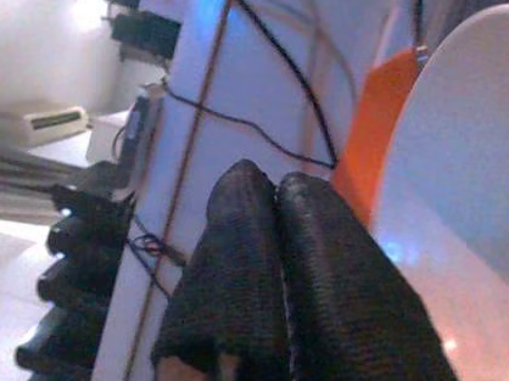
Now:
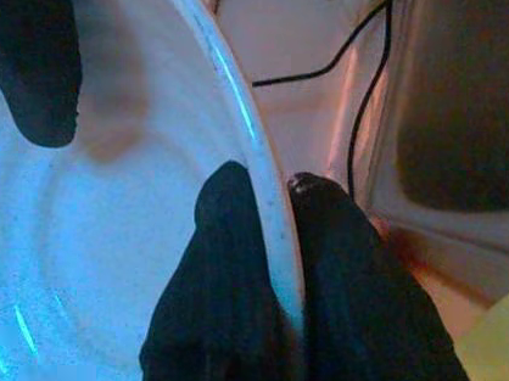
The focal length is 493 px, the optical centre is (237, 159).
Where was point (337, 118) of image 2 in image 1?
out of view
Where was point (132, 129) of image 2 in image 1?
out of view
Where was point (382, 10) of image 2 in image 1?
out of view
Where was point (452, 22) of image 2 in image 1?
out of view
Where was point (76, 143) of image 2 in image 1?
out of view
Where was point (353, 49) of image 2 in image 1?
out of view
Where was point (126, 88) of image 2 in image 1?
out of view
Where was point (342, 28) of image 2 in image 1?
out of view
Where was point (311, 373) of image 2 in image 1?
on the gripper
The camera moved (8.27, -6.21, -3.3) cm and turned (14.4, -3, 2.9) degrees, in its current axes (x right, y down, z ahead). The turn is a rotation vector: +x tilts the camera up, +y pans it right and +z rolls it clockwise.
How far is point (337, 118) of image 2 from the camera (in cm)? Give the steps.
In image 1: out of view, so can't triangulate
Estimated depth ≈ 54.1 cm
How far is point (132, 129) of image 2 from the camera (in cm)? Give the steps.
In image 1: out of view, so can't triangulate
Estimated depth ≈ 13.1 cm
